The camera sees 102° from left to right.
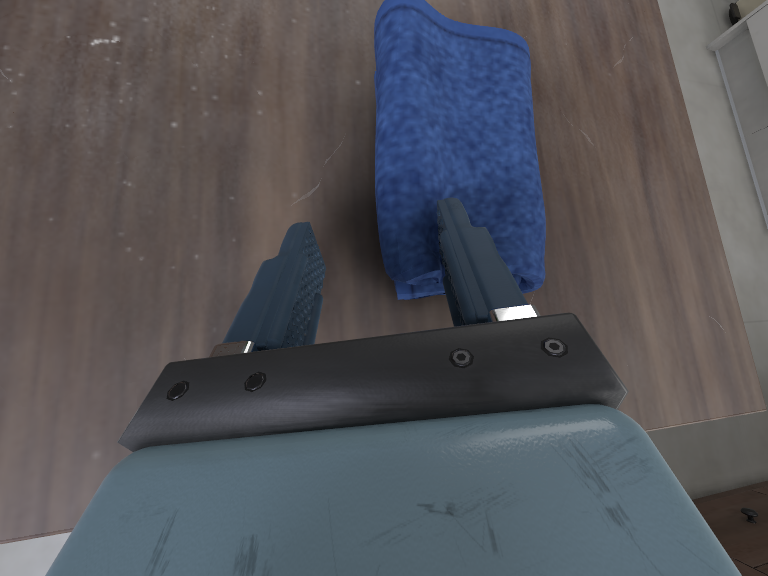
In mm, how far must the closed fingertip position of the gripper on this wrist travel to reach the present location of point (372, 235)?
36

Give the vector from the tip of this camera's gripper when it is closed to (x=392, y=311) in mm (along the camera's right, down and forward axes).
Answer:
(8, 39, 29)

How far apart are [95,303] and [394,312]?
0.15 metres

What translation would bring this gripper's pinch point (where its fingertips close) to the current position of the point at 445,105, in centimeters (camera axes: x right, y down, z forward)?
(3.5, -6.8, 0.7)

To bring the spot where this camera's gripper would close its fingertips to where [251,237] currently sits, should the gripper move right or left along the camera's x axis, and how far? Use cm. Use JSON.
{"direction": "left", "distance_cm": 6.9}

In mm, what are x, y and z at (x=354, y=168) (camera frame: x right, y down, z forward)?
(-18, -74, 192)

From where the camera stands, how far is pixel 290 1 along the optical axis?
0.20 metres

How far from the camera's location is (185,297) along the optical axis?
0.514 feet

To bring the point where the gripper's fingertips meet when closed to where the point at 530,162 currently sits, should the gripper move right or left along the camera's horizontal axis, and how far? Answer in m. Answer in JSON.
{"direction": "right", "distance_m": 0.083}

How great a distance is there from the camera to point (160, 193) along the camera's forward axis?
0.16 metres

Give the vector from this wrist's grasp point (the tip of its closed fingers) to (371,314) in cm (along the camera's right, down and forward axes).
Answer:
(-0.4, 4.0, 2.6)

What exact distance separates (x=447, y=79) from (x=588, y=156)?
14.8 centimetres

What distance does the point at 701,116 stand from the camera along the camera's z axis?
1505mm

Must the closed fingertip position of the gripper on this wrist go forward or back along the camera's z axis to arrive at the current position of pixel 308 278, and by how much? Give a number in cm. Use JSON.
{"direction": "back", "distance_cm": 2.1}

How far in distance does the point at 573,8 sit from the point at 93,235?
0.40m

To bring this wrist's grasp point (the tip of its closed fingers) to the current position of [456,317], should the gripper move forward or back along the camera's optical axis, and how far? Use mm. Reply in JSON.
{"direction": "back", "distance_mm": 37}

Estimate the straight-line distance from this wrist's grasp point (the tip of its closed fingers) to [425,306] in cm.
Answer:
5.8

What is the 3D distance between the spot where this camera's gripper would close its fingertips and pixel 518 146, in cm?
9.2

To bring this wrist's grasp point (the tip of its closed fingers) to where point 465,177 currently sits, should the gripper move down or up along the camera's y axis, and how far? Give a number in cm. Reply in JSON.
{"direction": "up", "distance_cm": 3.2}

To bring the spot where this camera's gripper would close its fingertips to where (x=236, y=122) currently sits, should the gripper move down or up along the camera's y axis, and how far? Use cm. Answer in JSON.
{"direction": "up", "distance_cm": 7.1}
